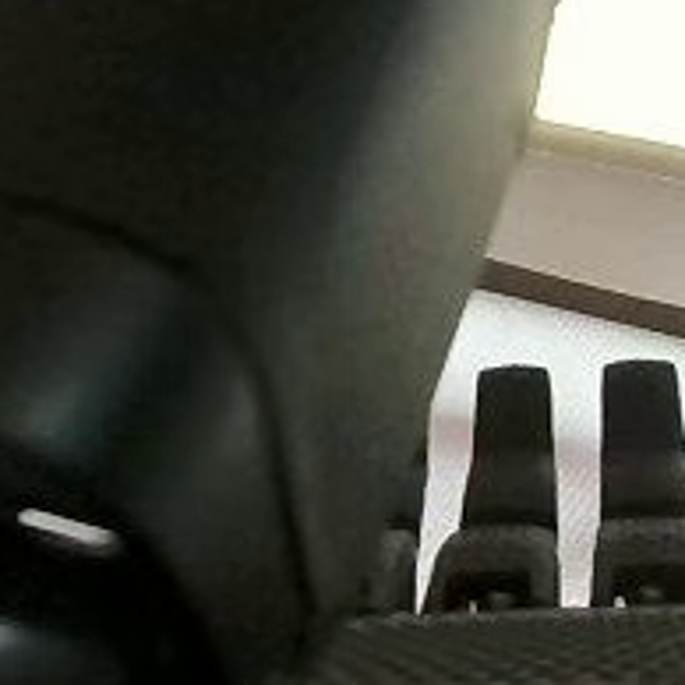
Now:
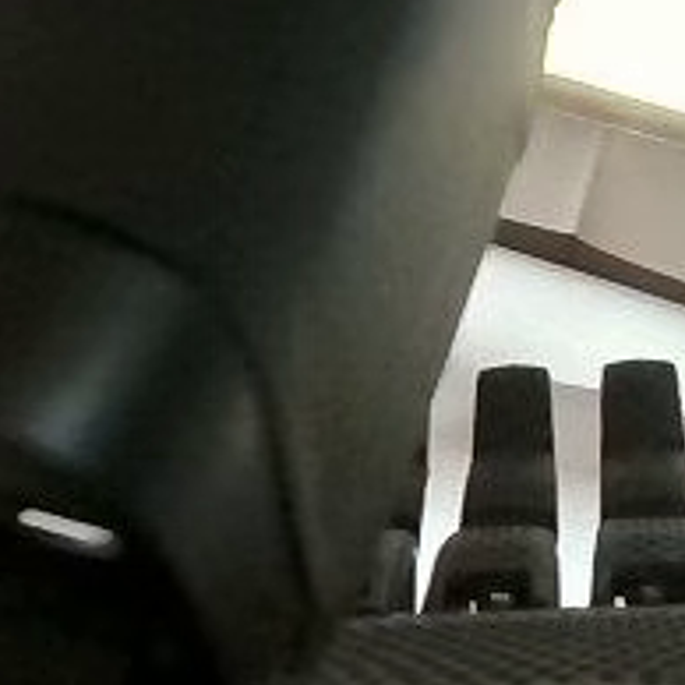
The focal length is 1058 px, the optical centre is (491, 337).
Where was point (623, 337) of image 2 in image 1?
out of view
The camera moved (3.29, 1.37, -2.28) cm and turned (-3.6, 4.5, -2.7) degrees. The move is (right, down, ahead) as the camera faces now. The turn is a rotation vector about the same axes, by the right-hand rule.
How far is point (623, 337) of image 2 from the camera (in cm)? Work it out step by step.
Match in image 1: out of view, so can't triangulate
Depth by eye ≈ 43.8 cm
